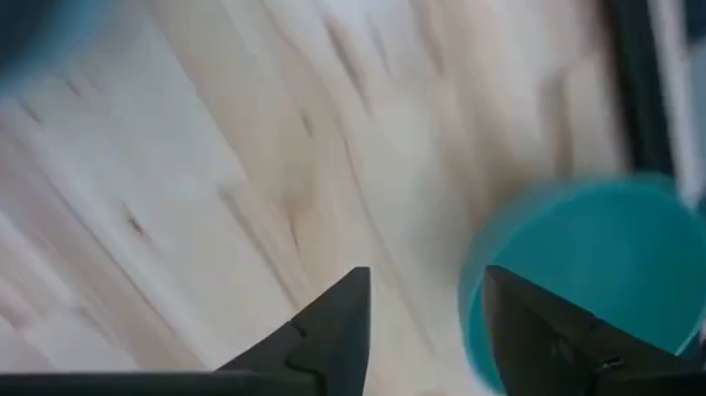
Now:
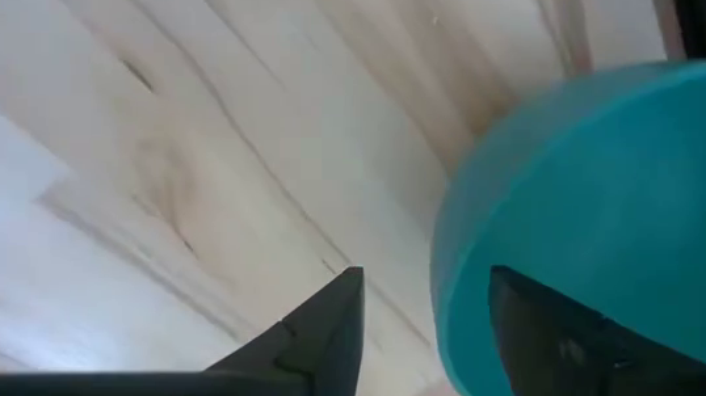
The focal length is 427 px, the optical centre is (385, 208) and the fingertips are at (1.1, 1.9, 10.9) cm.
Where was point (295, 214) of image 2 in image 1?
[374, 238]
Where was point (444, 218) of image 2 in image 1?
[467, 260]
